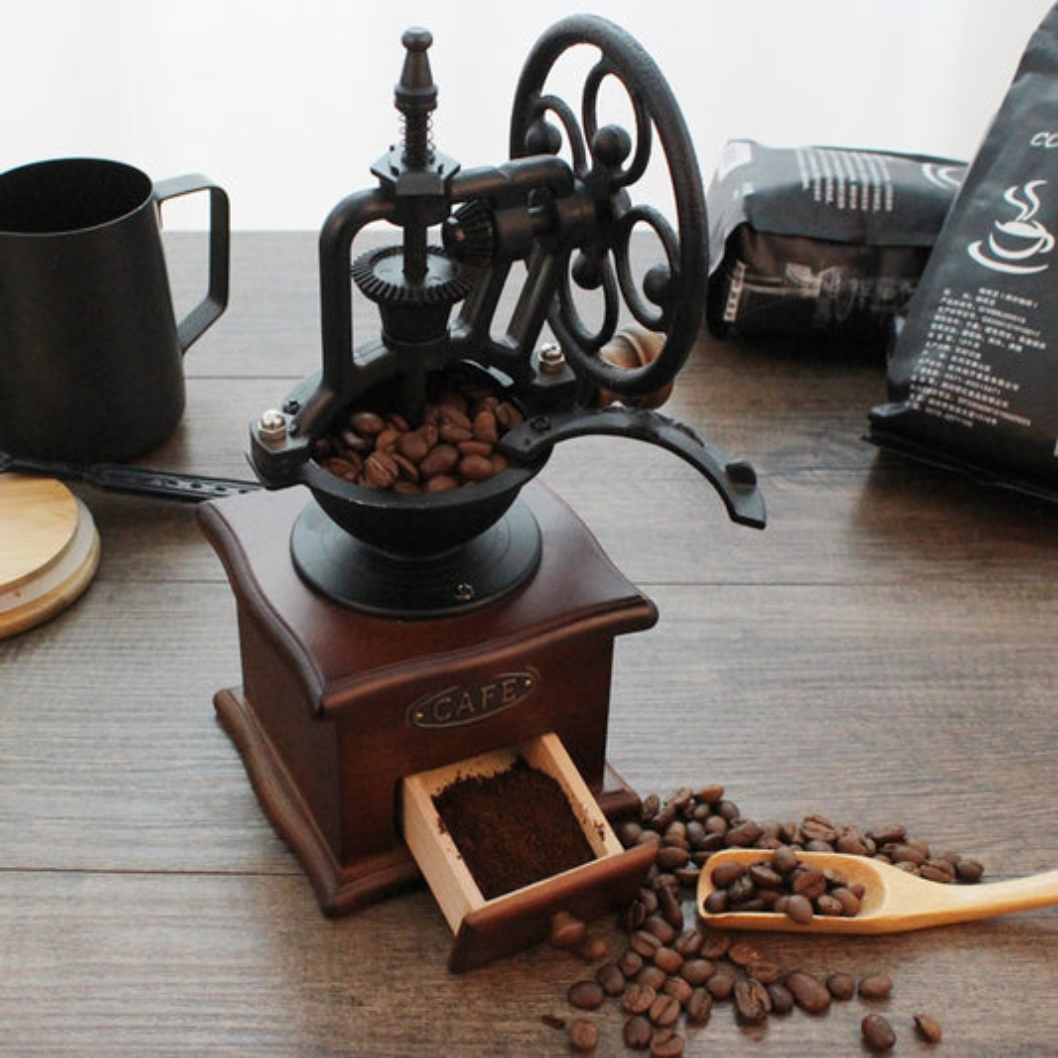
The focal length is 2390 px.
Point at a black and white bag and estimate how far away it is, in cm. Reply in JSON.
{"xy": [820, 241], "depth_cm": 96.5}
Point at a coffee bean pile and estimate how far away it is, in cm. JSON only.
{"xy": [711, 957], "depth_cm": 72.2}
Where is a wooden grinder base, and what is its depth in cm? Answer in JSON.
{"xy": [405, 687], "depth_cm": 70.5}
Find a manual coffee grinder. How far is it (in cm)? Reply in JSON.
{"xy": [479, 556], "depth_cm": 74.1}
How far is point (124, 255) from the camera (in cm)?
84.9
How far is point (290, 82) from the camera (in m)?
1.200
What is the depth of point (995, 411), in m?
0.892
